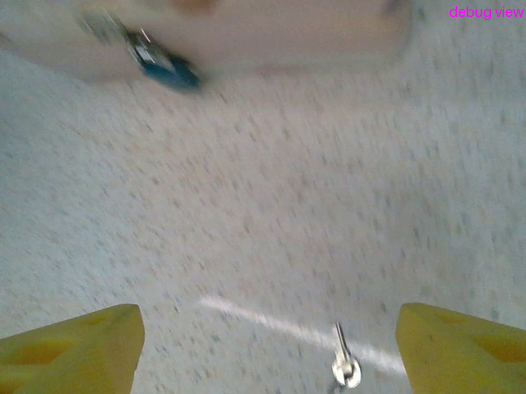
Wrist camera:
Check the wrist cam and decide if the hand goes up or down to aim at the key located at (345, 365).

Shift down, then it points at the key located at (345, 365).

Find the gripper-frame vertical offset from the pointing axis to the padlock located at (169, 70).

Approximately 5.9 cm up.

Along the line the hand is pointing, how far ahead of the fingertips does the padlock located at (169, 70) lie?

Around 11.3 cm forward.

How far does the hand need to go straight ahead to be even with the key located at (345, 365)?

Roughly 4.4 cm.

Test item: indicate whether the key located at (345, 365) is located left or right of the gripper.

For the key located at (345, 365), it's right.

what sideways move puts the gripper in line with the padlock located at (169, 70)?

Probably 5.2 cm left.

